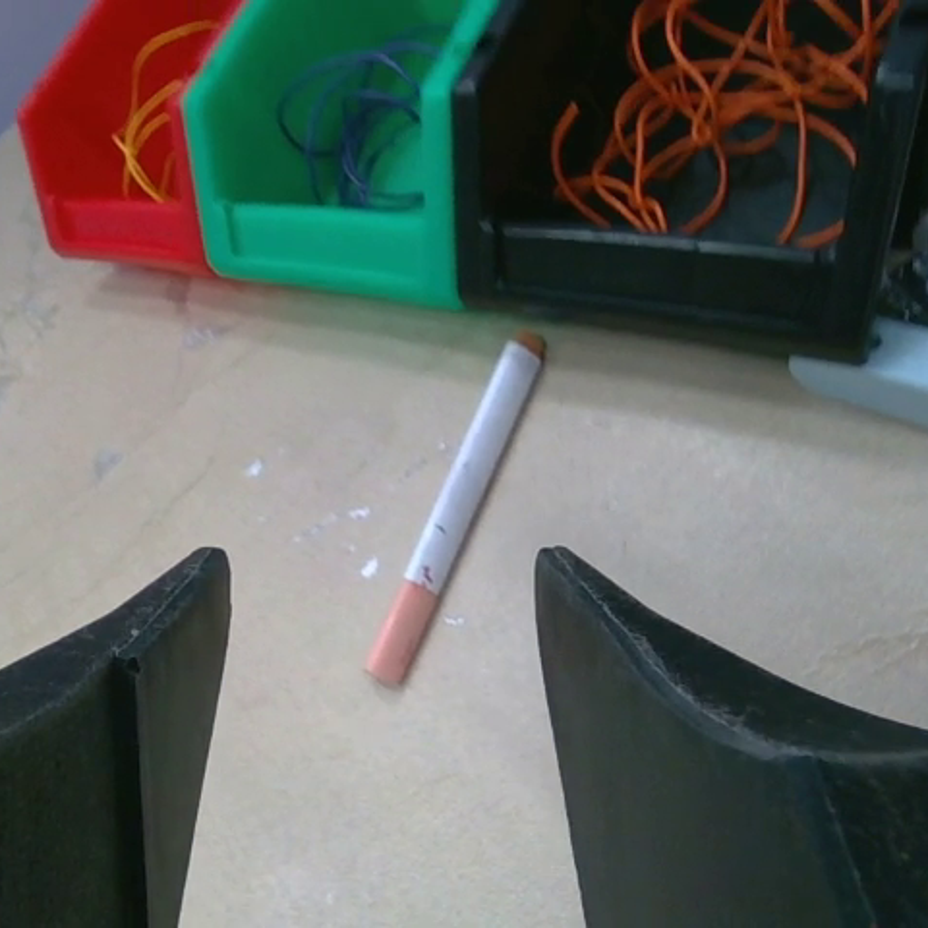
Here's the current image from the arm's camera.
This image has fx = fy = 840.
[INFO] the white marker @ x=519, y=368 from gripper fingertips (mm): 144
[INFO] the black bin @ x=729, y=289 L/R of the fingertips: right
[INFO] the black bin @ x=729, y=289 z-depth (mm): 222
